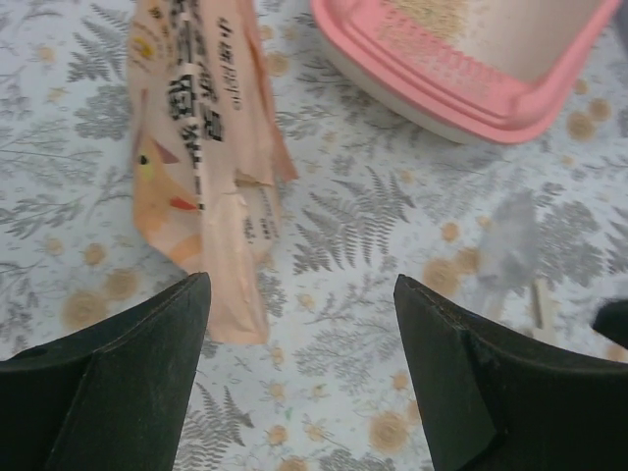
the large pink plastic litter box at pixel (x=497, y=85) approach depth from the gripper tips ... 26.4 centimetres
closest to claw, the bag at pixel (x=210, y=152) or the flowery cloth at pixel (x=389, y=200) ... The bag
L/R of the large pink plastic litter box at pixel (x=497, y=85) w.r.t. gripper ... Right
